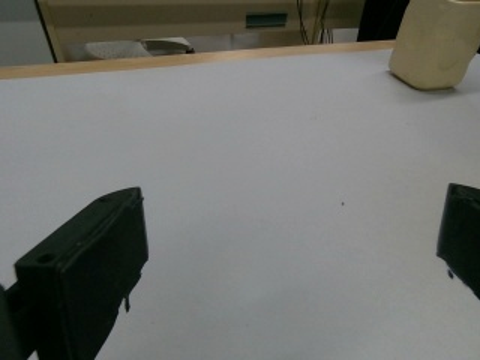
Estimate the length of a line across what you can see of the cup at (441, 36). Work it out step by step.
Physical size ≈ 10.0 cm
Opposite edges: (404, 18), (475, 53)
Size in the image = √((475 − 404)² + (53 − 18)²) = 79 px
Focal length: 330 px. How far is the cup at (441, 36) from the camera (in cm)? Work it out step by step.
Depth = focal length × physical size / size in the image = 330 × 10.0 / 79 = 41.8 cm
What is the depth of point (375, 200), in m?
0.261
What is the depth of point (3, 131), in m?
0.292
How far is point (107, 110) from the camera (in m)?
0.334
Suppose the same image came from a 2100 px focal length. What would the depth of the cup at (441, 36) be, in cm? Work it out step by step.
Depth = focal length × physical size / size in the image = 2100 × 10.0 / 79 = 265.8 cm
